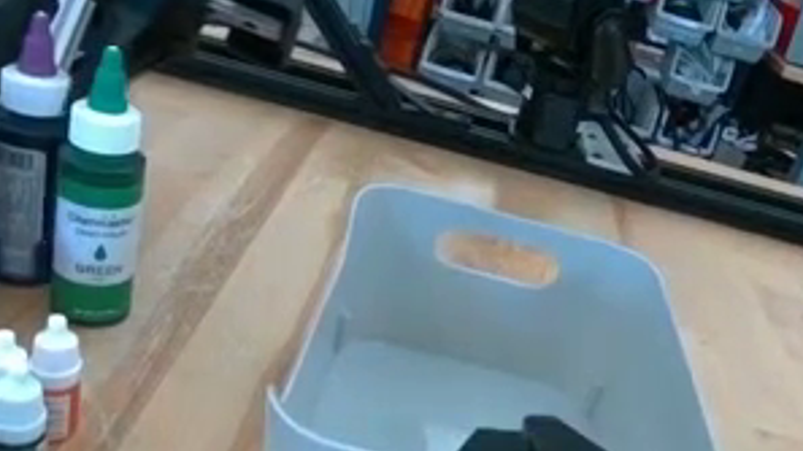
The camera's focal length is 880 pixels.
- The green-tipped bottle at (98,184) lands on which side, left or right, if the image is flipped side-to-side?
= right
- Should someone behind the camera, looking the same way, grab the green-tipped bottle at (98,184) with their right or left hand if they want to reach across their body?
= right
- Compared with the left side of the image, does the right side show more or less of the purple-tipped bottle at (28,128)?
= less
